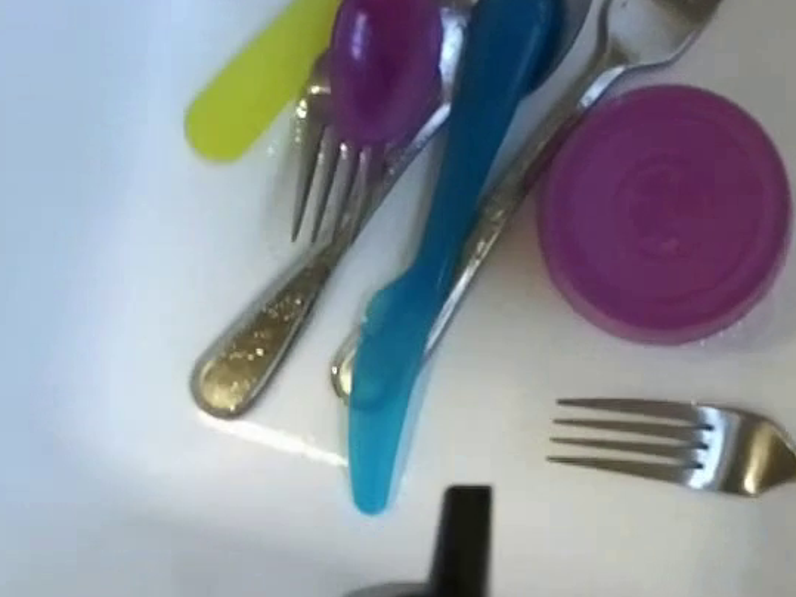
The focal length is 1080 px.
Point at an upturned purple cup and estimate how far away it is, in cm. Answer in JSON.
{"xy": [665, 213], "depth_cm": 25.2}
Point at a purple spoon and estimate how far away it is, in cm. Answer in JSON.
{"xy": [384, 58], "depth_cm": 32.1}
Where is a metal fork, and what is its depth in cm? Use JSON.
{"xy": [739, 454], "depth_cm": 33.6}
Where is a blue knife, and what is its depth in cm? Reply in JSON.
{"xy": [446, 235], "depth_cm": 33.7}
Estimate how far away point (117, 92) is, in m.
0.336
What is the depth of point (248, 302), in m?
0.351
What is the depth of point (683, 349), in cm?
33.9
